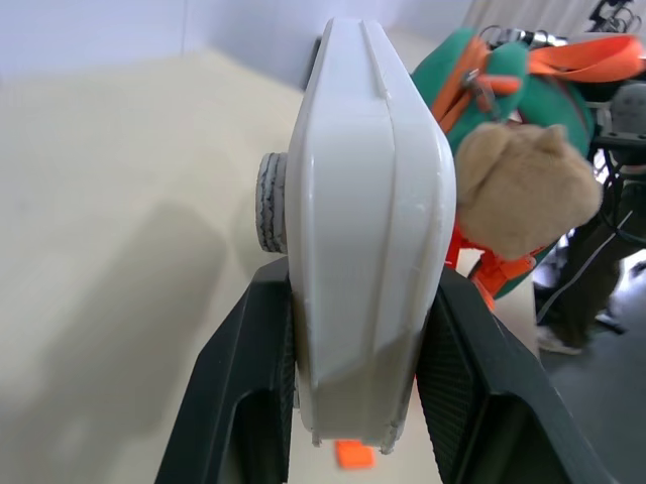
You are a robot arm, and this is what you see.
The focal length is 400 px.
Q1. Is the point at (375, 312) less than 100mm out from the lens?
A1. Yes

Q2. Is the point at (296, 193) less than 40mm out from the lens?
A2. No

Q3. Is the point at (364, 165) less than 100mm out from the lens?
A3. Yes

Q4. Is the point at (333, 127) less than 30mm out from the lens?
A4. No

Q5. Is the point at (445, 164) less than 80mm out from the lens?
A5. Yes

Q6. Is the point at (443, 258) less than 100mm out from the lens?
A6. Yes

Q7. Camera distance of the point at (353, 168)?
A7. About 63mm

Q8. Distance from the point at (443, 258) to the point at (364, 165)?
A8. About 20mm

